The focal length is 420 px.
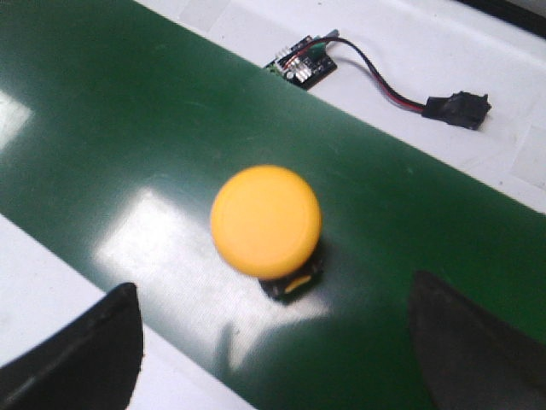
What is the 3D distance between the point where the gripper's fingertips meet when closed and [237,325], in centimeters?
9.2

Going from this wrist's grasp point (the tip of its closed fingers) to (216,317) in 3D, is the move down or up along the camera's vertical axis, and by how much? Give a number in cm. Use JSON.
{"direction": "down", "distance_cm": 2.7}

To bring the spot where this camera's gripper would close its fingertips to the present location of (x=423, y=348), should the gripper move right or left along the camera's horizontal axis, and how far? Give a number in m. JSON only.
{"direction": "right", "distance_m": 0.035}

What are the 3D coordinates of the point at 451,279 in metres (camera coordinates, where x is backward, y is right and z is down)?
(-0.199, 0.085, 0.040)

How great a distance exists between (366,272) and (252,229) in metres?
0.083

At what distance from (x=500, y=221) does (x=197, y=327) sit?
154 millimetres

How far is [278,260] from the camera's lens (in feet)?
0.461

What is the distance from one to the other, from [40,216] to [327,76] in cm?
21.2

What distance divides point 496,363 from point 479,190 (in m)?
0.153

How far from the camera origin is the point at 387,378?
0.620ft

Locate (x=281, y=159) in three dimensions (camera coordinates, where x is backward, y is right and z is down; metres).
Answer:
(-0.224, 0.006, -0.019)

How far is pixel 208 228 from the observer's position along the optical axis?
216 mm

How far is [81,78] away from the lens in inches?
9.83

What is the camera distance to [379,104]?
304 millimetres

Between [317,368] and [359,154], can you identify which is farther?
[359,154]

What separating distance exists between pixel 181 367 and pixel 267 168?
0.173 m

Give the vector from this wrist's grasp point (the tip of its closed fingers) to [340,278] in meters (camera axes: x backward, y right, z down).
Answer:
(-0.087, 0.031, 0.008)

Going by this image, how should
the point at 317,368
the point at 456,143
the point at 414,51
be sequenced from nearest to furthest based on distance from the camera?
the point at 317,368 → the point at 456,143 → the point at 414,51

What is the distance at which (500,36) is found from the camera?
1.031ft

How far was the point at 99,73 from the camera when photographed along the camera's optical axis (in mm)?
249

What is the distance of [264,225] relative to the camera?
0.473 ft

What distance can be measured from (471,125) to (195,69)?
7.37 inches

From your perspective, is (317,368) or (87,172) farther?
(87,172)

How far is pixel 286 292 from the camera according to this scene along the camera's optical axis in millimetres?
202

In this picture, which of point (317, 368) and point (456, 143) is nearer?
point (317, 368)

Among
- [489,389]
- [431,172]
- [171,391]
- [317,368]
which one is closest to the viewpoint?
[489,389]

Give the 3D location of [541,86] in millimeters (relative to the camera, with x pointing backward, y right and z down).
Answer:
(-299, 192, -77)
